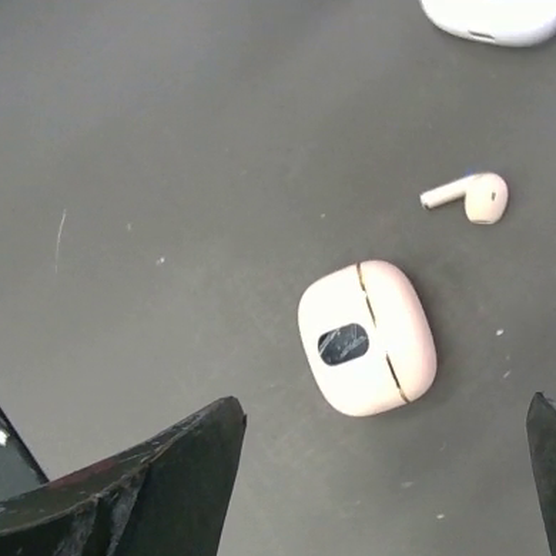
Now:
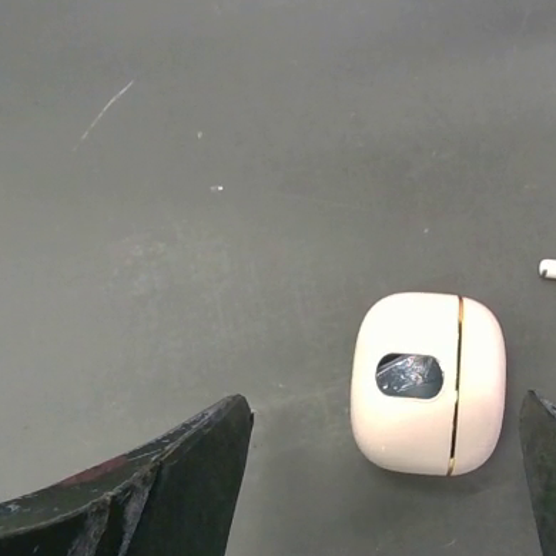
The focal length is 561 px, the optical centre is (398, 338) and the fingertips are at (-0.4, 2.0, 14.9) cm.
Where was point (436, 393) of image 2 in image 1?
[367, 348]
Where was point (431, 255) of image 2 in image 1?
[335, 233]
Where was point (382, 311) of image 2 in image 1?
[306, 302]
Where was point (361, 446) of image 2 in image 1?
[335, 407]
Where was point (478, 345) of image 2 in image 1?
[384, 298]
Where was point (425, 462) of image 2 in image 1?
[384, 401]
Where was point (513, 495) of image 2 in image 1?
[476, 393]
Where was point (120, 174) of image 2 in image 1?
[93, 285]
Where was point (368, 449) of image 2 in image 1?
[340, 407]
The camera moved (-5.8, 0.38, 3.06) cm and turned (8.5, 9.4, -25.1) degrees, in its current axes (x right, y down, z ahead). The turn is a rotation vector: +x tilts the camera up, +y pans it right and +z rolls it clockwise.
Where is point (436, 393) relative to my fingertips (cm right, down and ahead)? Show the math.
In image 1: (367, 348)
Lens distortion: small
With the camera's turn undone = (367, 348) rotated by (-8.5, -9.4, 25.1) degrees = (255, 396)
Disparity in x = 255 − 436 = -181 px
Pixels from centre = 255 − 398 = -143 px
Depth = (focal length × move right − pixels from centre × move ahead) ÷ disparity = (561 × (-5.8) − (-143) × 3.06) ÷ (-181) = (-3253.8 − (-437.58)) ÷ (-181) = -2816.22 ÷ (-181) = 15.6 cm
Right of the camera = (x − centre x) × depth ÷ focal length = (436 − 398) × 15.6 ÷ 561 = 1.1 cm
Down from the camera = (y − centre y) × depth ÷ focal length = (393 − 338) × 15.6 ÷ 561 = 1.5 cm
Offset = (right, down, depth) − fingertips = (1.1, 1.5, 15.6) − (-0.4, 2.0, 14.9) = (1.5, -0.5, 0.7) cm
Between the fingers? maybe
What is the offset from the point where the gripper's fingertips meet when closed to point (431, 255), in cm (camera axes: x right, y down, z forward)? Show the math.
In image 1: (335, 233)
Lens distortion: small
With the camera's turn undone = (335, 233) rotated by (-8.5, -9.4, 25.1) degrees = (278, 277)
Disparity in x = 278 − 431 = -153 px
Pixels from centre = 278 − 398 = -120 px
Depth = (focal length × move right − pixels from centre × move ahead) ÷ disparity = (561 × (-5.8) − (-120) × 3.06) ÷ (-153) = (-3253.8 − (-367.2)) ÷ (-153) = -2886.6 ÷ (-153) = 18.9 cm
Right of the camera = (x − centre x) × depth ÷ focal length = (431 − 398) × 18.9 ÷ 561 = 1.1 cm
Down from the camera = (y − centre y) × depth ÷ focal length = (255 − 338) × 18.9 ÷ 561 = -2.8 cm
Offset = (right, down, depth) − fingertips = (1.1, -2.8, 18.9) − (-0.4, 2.0, 14.9) = (1.5, -4.8, 4.0) cm
Between the fingers? no
